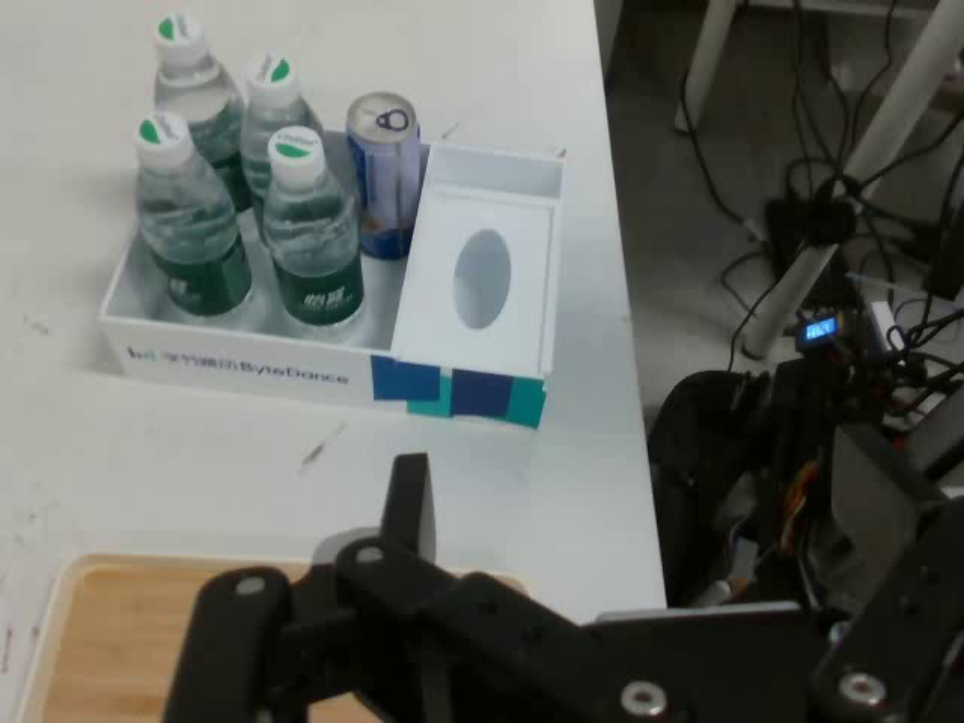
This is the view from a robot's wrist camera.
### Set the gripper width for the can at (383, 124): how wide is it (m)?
It's about 0.045 m across.

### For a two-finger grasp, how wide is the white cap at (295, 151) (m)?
I'd say 0.031 m.

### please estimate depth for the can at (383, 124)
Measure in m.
It's 0.626 m away.

